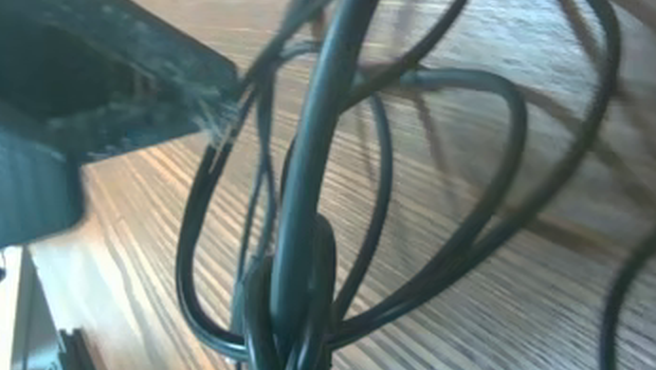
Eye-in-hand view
From the viewpoint of this photo, the surface at (109,179) is 531 millimetres away.
Of the surface at (357,300) and the surface at (474,213), the one with the larger depth is the surface at (357,300).
From where the picture was taken, the surface at (35,76) is about 160 millimetres away.
